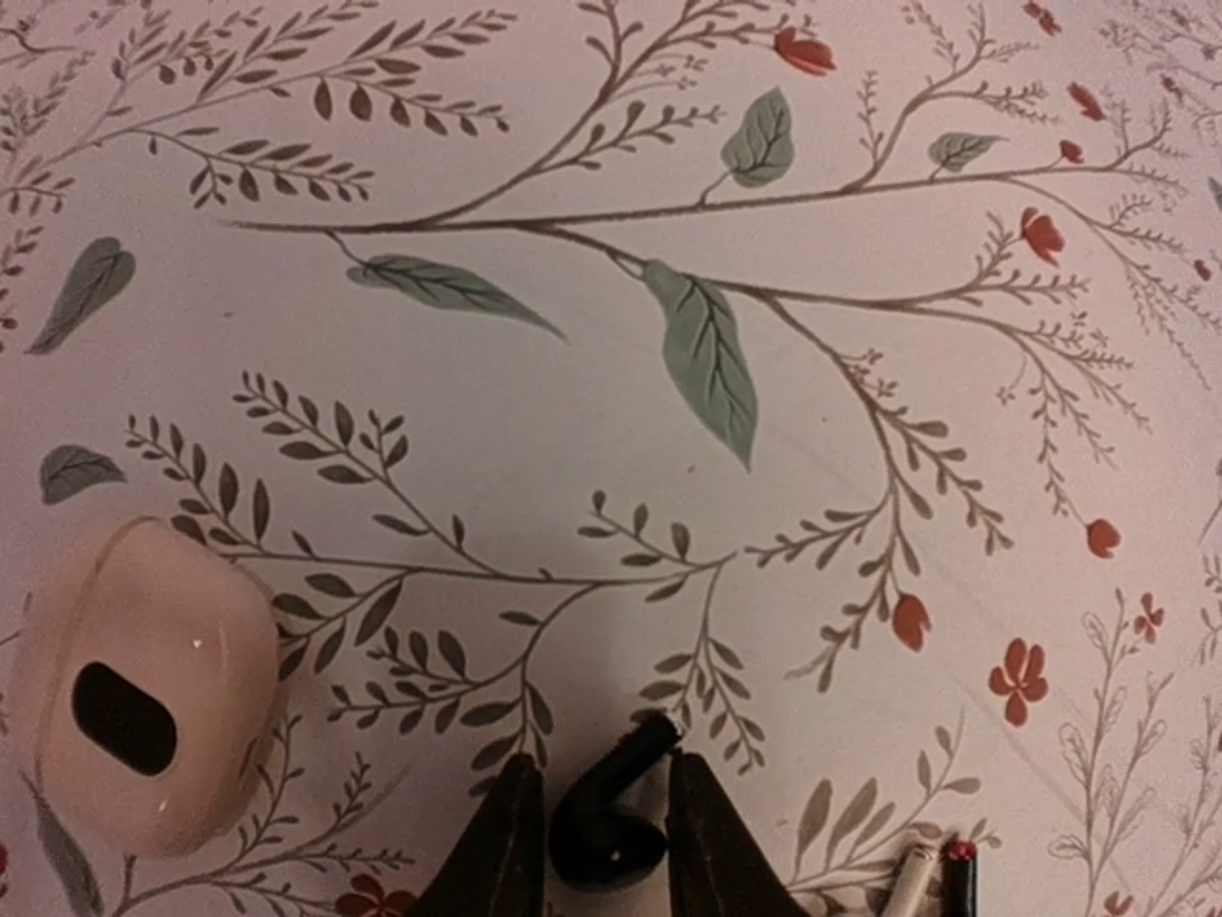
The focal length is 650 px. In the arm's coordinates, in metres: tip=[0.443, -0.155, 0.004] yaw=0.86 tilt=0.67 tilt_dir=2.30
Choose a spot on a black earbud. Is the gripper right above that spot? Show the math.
Black earbud: at (604, 849)
Where the gripper would land: (606, 775)
Gap right in the picture ≈ -0.001 m
Gap up in the picture ≈ -0.011 m
Picture right, in the arm's axes = (cos(yaw), sin(yaw)) = (cos(0.86), sin(0.86)) = (0.652, 0.758)
Picture up, in the arm's axes = (-sin(yaw), cos(yaw)) = (-0.758, 0.652)
Move = gap right × picture right + gap up × picture up = -0.001 × (0.652, 0.758) + (-0.011) × (-0.758, 0.652) = (0.008, -0.008) m
New position = tip + move = (0.443, -0.155) + (0.008, -0.008) = (0.451, -0.163) m
Distance to move = √(0.008² + (-0.008)²) = 0.011 m
Lined up (within 0.02 m)? 0.011 < 0.02, so yes
